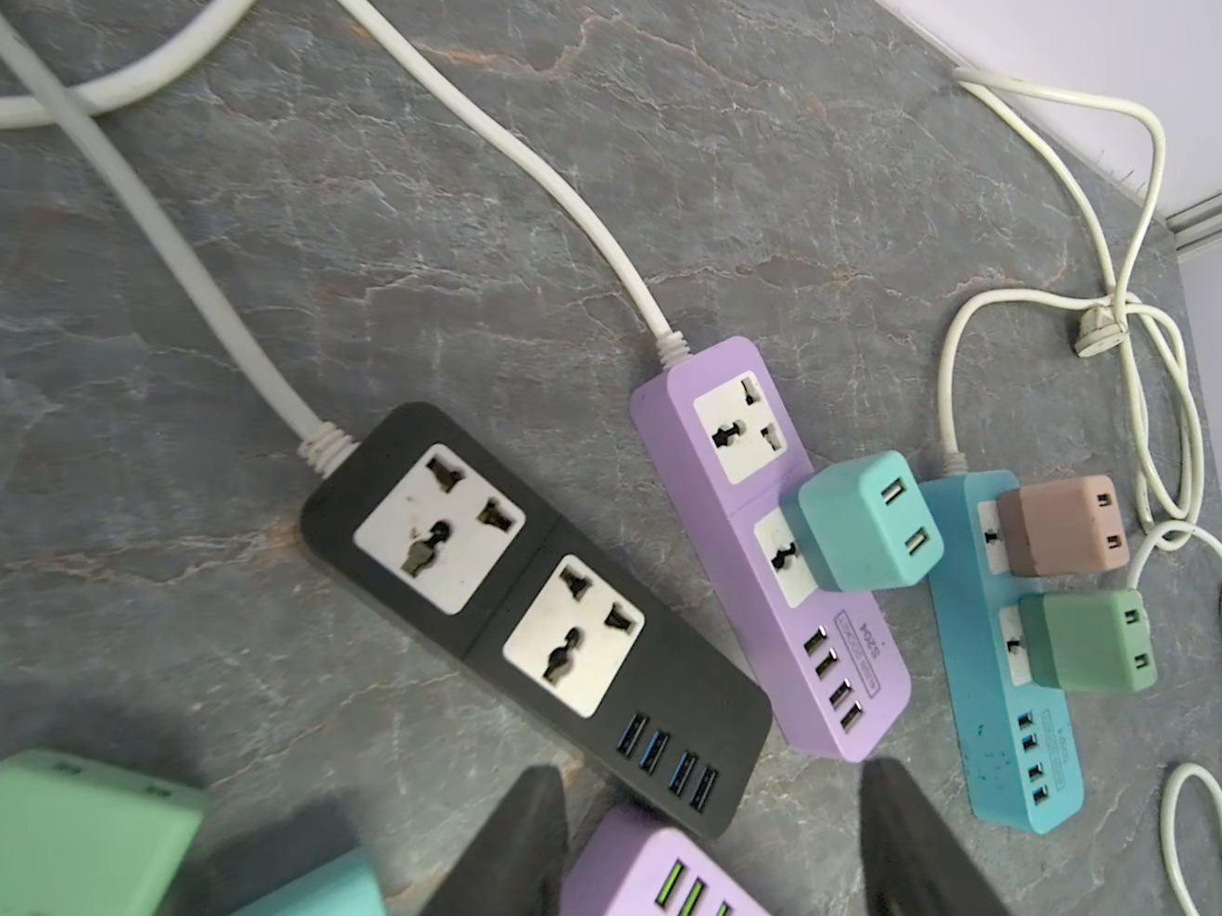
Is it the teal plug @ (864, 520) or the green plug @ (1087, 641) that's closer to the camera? The teal plug, I think.
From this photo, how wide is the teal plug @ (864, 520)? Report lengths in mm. It measures about 48 mm.
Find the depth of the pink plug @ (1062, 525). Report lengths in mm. About 292 mm.
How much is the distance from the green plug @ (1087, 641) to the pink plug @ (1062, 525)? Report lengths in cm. approx 4.9 cm
